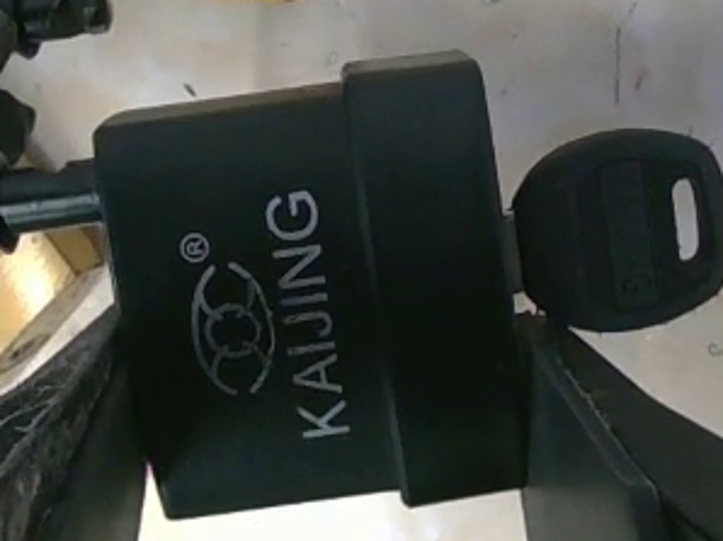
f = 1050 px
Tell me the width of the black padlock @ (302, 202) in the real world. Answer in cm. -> 4.6 centimetres
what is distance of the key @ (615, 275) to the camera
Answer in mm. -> 133 millimetres
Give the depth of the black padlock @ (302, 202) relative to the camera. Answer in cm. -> 12.4 centimetres
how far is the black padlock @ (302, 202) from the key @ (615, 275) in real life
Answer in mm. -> 41 millimetres
